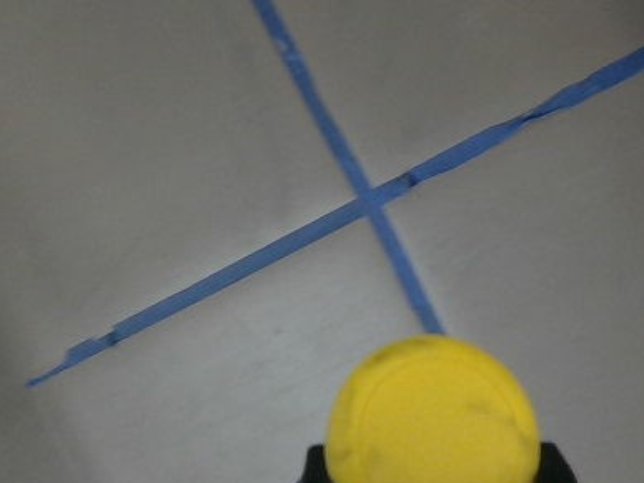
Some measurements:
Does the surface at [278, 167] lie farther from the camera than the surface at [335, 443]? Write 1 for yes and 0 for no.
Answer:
1
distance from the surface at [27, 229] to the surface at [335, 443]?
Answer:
Around 0.312 m
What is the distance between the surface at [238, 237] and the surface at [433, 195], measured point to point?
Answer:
Around 0.100 m
